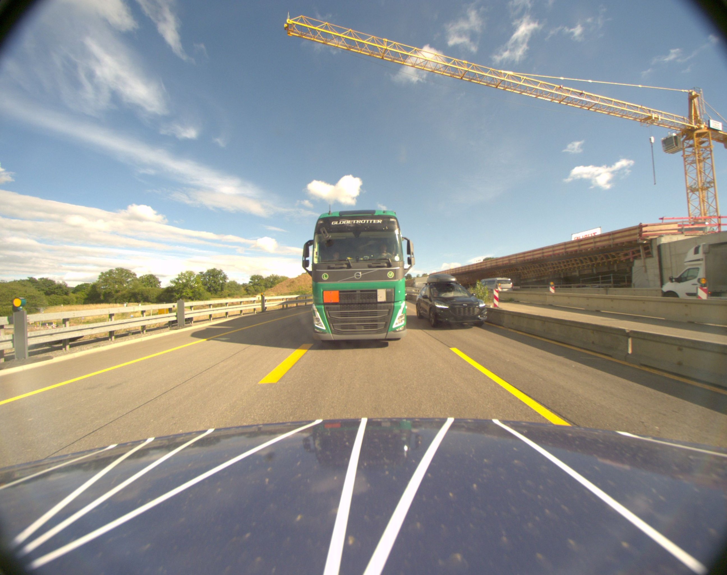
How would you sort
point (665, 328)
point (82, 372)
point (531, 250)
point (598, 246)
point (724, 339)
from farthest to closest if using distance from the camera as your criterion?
1. point (531, 250)
2. point (598, 246)
3. point (665, 328)
4. point (724, 339)
5. point (82, 372)

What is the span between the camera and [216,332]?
1094cm

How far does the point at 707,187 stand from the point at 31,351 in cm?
6992

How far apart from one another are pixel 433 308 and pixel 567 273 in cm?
3263

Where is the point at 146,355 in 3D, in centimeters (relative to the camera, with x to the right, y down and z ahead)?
(-609, 181, 714)

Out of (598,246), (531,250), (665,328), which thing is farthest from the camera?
(531,250)

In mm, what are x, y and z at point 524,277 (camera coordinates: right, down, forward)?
(25419, -1988, 40756)

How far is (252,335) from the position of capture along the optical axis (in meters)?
9.67

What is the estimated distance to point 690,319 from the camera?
27.6ft

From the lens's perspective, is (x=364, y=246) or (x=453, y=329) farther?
(x=453, y=329)

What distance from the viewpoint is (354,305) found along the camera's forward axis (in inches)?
246

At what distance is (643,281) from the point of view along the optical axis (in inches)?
883

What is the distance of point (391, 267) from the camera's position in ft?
21.4

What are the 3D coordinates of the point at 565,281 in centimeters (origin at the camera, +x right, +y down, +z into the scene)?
(2693, -118, 3438)

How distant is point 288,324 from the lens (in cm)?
1251

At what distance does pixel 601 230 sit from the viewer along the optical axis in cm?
2539

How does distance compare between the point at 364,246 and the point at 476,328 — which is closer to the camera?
the point at 364,246

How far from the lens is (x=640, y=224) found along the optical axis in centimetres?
2181

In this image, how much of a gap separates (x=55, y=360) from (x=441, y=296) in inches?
520

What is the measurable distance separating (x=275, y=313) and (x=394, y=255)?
13.3 m

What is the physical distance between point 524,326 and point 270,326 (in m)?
10.3

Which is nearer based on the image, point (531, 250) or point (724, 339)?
point (724, 339)

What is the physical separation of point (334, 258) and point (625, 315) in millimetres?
12510
